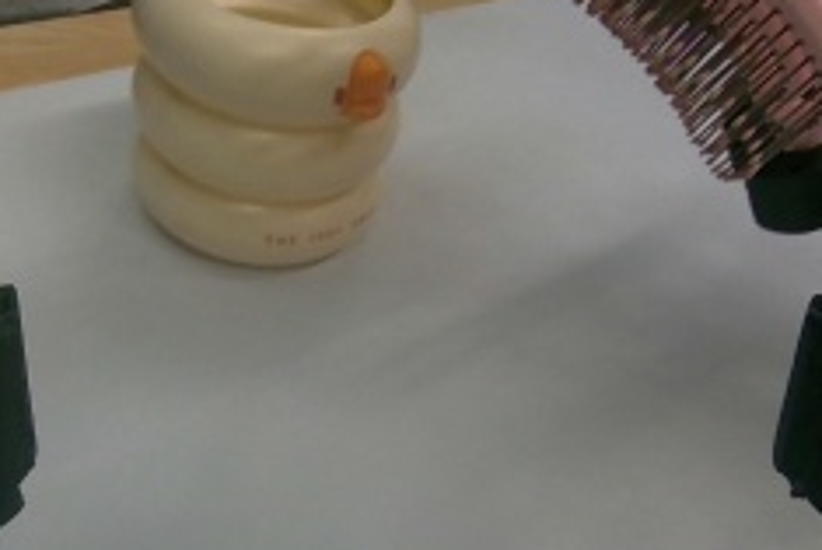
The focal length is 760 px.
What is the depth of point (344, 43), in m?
0.24
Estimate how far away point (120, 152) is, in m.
0.34
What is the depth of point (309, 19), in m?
0.31
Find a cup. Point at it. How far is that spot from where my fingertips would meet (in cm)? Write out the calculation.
Where the fingertips would meet: at (397, 342), depth ≈ 11.4 cm
Cup: at (267, 89), depth ≈ 24.0 cm
Forward = object depth - fingertip depth = 24.0 - 11.4 = 12.6 cm
Right of the fingertips ≈ -3.0 cm
Down from the fingertips ≈ -7.1 cm
Straight-line distance = √(forward² + right² + down²) = √(12.6² + (-3.0)² + (-7.1)²) = 14.8 cm
